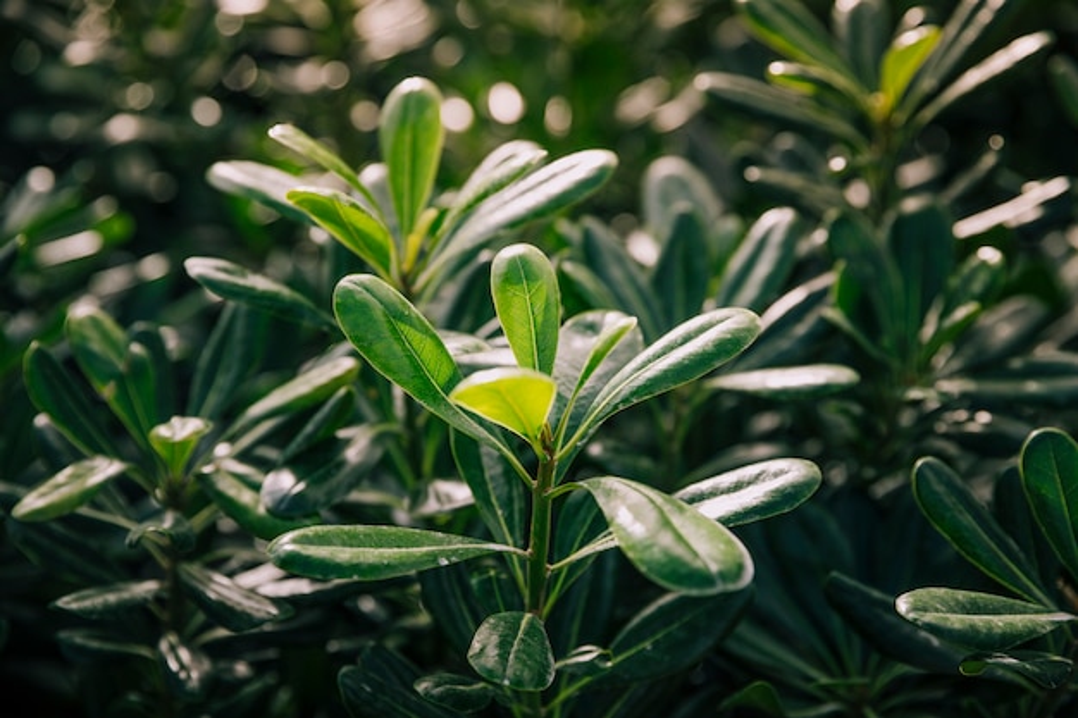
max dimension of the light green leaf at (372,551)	0.065 m
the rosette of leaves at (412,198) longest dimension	0.121 m
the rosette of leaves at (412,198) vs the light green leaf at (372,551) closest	the light green leaf
